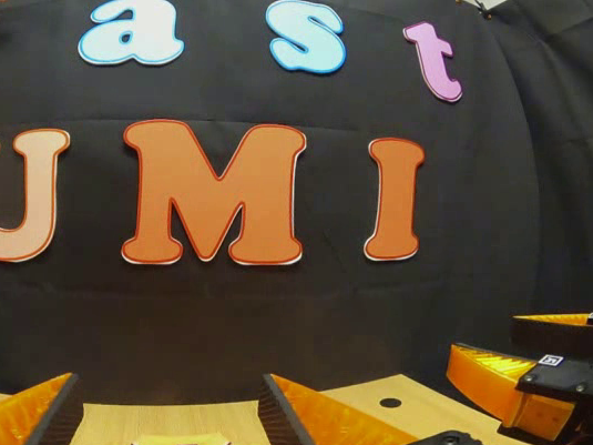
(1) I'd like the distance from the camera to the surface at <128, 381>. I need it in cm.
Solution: 53.7 cm
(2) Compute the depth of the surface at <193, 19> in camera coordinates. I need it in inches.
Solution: 23.8 in
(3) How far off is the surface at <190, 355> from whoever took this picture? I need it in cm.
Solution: 58.1 cm
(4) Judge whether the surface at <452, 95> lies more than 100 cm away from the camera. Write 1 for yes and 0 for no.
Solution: 0
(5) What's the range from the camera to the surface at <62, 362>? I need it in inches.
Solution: 19.3 in
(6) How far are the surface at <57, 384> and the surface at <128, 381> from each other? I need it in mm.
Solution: 537 mm
